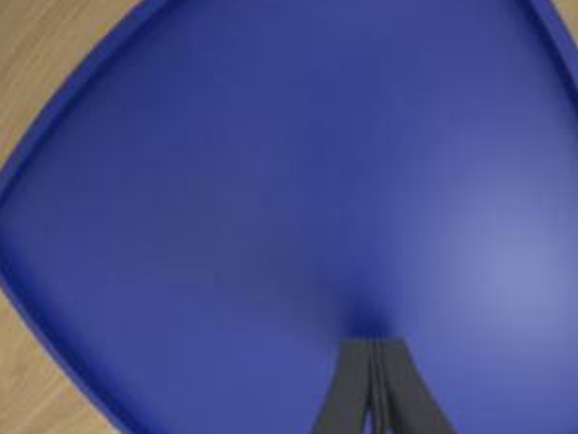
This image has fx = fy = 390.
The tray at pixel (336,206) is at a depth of 11.2 cm.
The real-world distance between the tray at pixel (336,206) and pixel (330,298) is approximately 2.9 cm.
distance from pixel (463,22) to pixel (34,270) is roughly 17.5 cm
